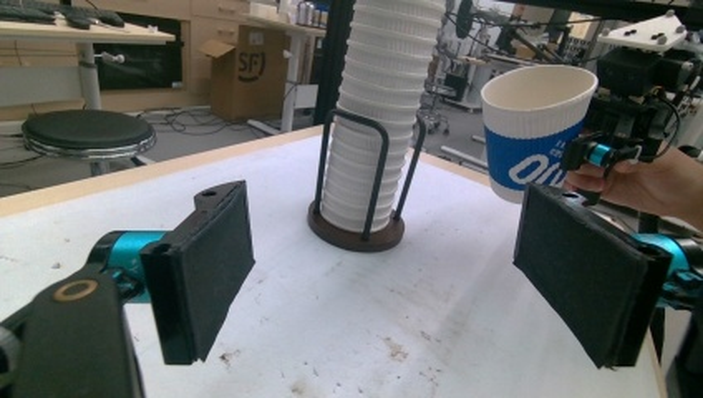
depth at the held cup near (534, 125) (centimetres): 25
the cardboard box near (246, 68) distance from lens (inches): 95
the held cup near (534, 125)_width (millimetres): 62
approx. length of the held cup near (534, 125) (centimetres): 11
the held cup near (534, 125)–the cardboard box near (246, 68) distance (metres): 2.46
